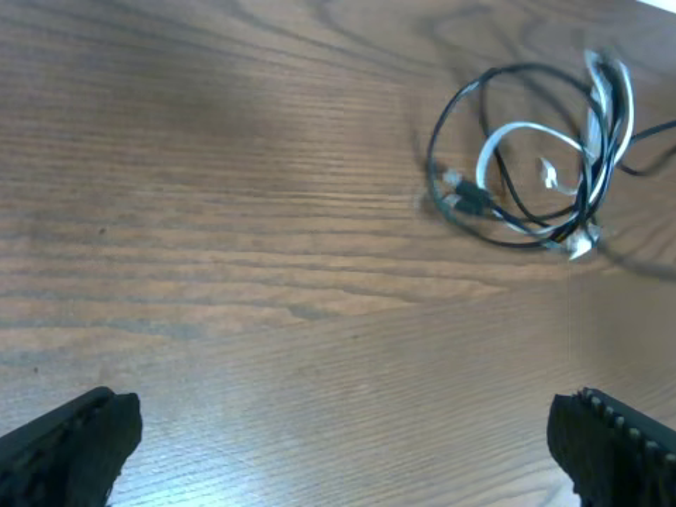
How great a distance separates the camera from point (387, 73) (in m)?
0.388

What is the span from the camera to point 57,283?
260 mm

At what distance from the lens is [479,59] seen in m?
0.442

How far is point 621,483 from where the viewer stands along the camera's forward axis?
80 mm

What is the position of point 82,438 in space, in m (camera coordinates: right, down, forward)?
(-0.047, 0.034, 0.084)

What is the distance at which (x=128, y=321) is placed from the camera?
0.273m

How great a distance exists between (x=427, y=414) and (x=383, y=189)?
0.181 metres

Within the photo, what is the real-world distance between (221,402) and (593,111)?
1.627 feet

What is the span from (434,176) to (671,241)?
14.24 inches

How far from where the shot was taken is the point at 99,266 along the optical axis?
0.270 meters

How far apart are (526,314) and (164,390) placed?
31.4cm

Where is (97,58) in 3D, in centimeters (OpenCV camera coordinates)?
(-15.0, -12.2, 28.7)

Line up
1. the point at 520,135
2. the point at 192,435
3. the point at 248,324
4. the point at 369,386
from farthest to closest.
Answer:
the point at 520,135 → the point at 369,386 → the point at 248,324 → the point at 192,435

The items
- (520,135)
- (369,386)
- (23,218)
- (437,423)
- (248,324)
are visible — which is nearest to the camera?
(23,218)

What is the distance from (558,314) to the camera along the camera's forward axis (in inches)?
17.22

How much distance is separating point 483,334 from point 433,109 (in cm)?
20.3

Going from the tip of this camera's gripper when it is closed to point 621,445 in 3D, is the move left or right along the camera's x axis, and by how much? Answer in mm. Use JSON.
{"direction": "right", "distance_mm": 49}

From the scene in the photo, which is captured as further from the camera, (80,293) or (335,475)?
(335,475)

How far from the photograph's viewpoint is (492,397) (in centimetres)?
38.6

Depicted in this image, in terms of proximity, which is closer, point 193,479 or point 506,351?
point 193,479

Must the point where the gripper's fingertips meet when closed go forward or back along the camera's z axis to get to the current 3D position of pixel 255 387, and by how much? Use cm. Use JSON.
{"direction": "forward", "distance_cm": 20.5}

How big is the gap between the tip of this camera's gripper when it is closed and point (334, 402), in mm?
239

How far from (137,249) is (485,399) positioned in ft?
0.967

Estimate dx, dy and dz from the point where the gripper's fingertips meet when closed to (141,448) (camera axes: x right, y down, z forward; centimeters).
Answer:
(-11.5, 7.9, 17.1)

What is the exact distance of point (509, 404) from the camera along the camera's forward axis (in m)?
0.394

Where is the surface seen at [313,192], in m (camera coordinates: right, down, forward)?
(-0.018, -0.045, 0.340)

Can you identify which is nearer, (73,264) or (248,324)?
(73,264)
